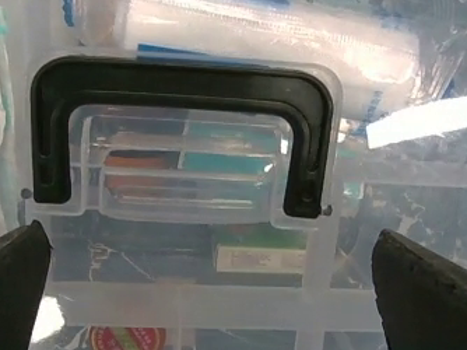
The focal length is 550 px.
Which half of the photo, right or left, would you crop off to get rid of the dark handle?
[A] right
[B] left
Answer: [B]
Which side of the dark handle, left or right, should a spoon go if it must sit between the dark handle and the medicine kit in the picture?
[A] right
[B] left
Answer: [A]
